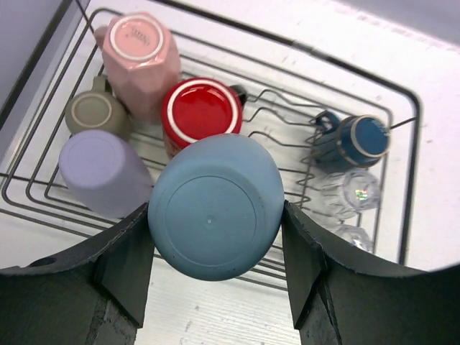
[request] In the image, which direction should the lavender tumbler be nudged to increase its distance from the pale blue cup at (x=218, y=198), left or right?
Options: left | right
[reply] left
[request] Counting pixel rows from the top of the image, which of the red mug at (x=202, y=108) or the lavender tumbler has the higher row index?
Options: the lavender tumbler | the red mug
[reply] the lavender tumbler
[request] Measuring distance in pixels from the image's bottom edge, which of the red mug or the lavender tumbler is closer?
Options: the lavender tumbler | the red mug
[reply] the lavender tumbler
[request] An arrow drawn on the photo from the lavender tumbler to the red mug points which way horizontally, right or left?
Options: right | left
[reply] right
